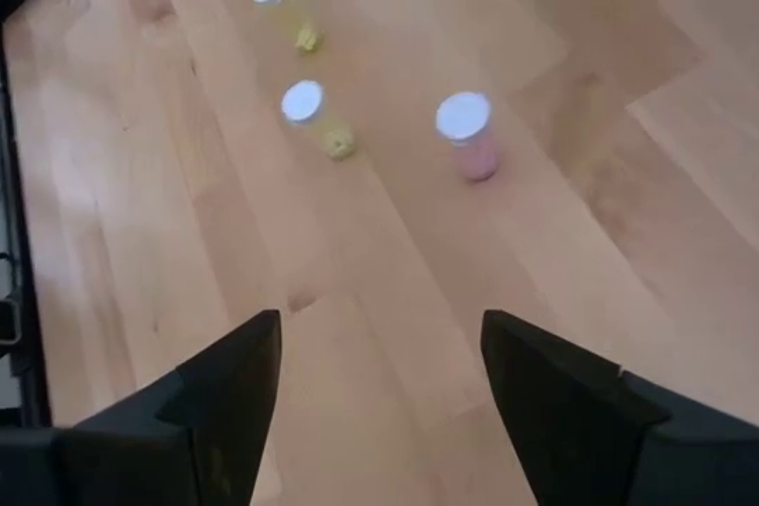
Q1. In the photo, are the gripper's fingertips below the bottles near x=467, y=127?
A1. Yes.

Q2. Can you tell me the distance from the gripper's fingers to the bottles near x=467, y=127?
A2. 14.9 cm.

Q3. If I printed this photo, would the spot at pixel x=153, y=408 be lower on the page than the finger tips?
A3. Yes.

